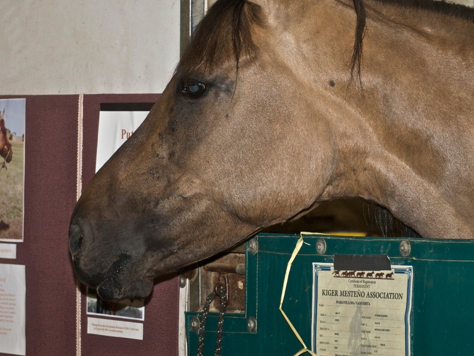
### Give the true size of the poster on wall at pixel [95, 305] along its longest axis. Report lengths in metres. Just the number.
0.46

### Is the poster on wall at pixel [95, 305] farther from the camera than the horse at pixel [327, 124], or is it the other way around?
poster on wall

